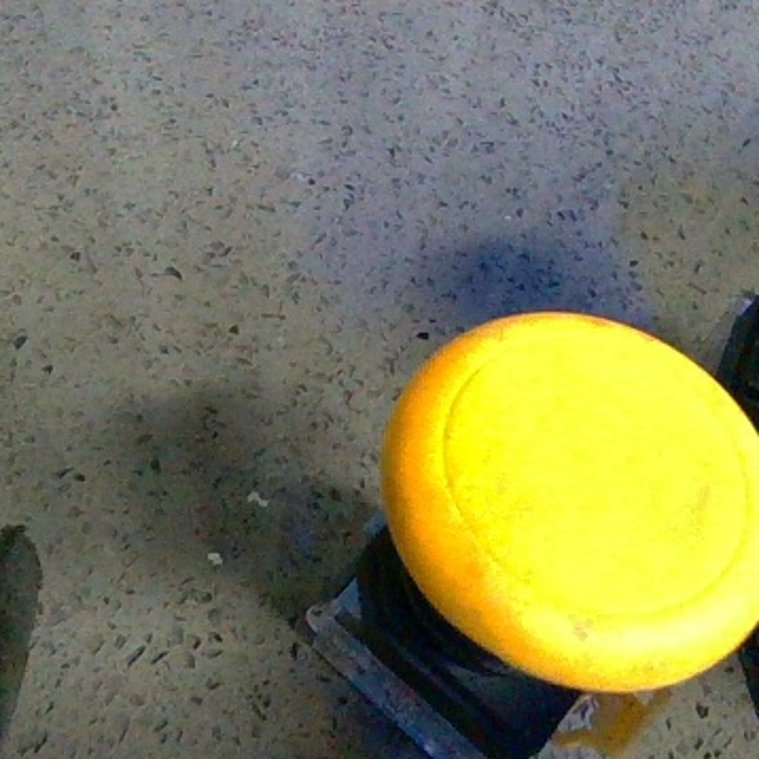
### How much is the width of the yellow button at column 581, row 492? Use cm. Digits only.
3.7

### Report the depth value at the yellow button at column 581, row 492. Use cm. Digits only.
7.6

